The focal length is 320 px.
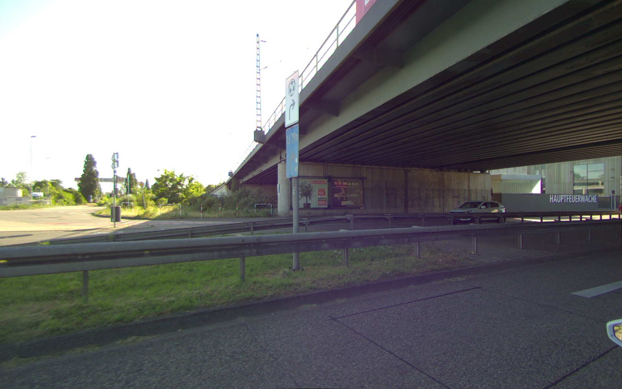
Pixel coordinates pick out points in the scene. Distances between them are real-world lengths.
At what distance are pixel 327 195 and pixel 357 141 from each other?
31.0 ft

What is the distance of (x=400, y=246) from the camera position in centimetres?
851

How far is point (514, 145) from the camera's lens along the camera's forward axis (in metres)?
22.7

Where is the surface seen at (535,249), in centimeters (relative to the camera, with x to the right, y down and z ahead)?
(578, 132, 831)

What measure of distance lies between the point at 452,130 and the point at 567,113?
197 inches

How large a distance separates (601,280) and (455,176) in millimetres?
33115

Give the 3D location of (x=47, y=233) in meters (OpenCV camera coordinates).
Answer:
(-10.02, 1.32, 12.02)

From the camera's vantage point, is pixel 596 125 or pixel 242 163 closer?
pixel 596 125

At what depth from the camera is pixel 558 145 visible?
24522mm

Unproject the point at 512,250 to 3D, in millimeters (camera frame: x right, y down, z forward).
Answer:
(5142, 1334, 8239)

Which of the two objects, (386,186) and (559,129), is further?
(386,186)

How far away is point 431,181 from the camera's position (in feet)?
116

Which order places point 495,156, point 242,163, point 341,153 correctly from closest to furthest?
1. point 341,153
2. point 495,156
3. point 242,163

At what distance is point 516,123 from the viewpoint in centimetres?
1585

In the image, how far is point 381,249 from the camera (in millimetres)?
8013

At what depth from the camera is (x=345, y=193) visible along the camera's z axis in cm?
3035

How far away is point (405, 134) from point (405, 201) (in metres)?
15.8

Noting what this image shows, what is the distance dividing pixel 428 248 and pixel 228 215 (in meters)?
20.0

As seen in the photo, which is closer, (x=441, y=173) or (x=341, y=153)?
(x=341, y=153)

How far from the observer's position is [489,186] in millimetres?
40309

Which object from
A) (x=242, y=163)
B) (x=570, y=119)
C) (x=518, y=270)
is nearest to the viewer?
(x=518, y=270)

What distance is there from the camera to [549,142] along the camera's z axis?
21.4 meters

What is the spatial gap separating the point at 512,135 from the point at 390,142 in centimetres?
706
